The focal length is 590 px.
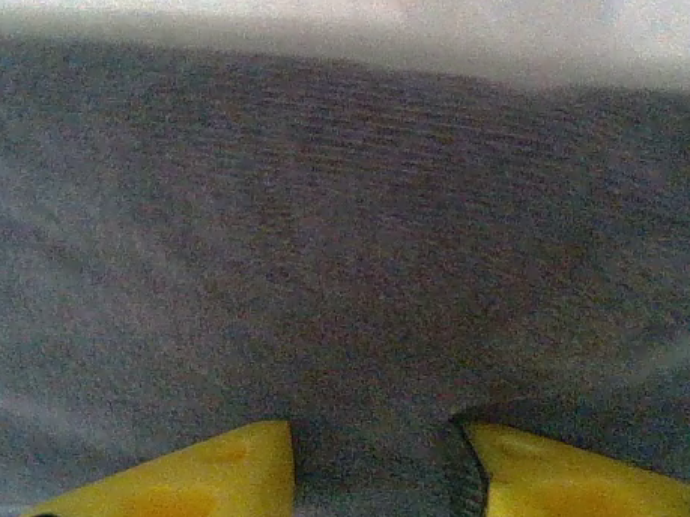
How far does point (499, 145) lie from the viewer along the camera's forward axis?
2.41 inches

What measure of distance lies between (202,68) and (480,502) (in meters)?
0.06

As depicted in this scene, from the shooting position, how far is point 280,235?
0.238 feet

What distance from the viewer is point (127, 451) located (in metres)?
0.10

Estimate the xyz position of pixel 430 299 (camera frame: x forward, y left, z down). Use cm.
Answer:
(7.3, -1.1, 0.5)

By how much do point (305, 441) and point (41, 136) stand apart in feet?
0.18

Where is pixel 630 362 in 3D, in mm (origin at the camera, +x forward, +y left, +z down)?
(72, -35, 13)

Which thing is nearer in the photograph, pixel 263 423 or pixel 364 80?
pixel 364 80

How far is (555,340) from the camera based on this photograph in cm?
7.2

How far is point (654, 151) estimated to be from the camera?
0.193 ft

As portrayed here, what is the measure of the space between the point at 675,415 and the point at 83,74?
85 millimetres

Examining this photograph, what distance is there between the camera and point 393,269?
72 mm

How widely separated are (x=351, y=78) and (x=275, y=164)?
0.01m

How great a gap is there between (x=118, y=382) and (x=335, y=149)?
54 millimetres

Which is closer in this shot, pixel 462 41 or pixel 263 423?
pixel 462 41

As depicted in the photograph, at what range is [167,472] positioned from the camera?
2.93 inches

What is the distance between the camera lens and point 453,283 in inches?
2.80

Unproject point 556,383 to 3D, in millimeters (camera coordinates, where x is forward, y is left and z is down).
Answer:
(76, -27, 16)

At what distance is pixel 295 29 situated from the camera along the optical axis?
63 millimetres

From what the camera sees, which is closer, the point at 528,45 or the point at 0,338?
the point at 528,45

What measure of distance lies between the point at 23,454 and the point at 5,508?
0.070 feet
